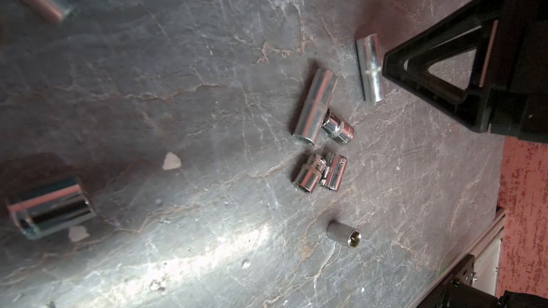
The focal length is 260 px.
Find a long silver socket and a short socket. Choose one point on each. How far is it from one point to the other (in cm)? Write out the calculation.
Long silver socket: at (317, 100), depth ≈ 17.6 cm
Short socket: at (310, 175), depth ≈ 18.2 cm
Difference across the image ≈ 4.8 cm
Depth difference = 18.2 − 17.6 = 0.6 cm
Straight-line distance = √(difference across the image² + depth difference²) = √(4.8² + 0.6²) = 4.8 cm
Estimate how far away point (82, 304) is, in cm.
12.0
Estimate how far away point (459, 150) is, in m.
0.382
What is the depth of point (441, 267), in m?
0.408
